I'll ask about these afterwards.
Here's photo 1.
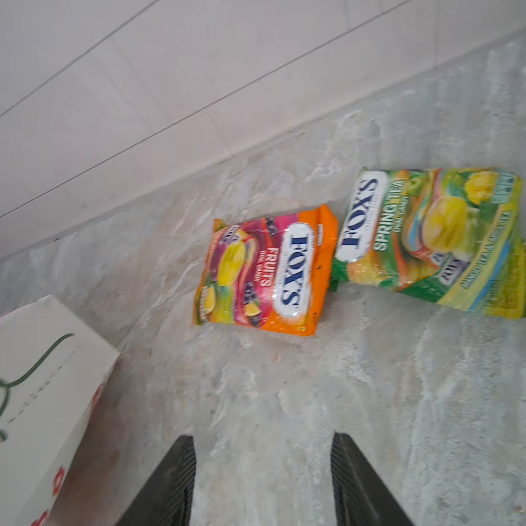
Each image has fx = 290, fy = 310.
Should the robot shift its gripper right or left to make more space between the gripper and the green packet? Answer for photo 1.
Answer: Left.
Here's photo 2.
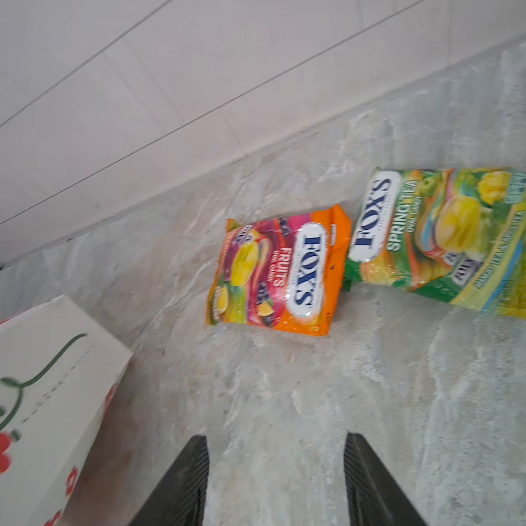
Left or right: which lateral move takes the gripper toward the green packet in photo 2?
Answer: Right.
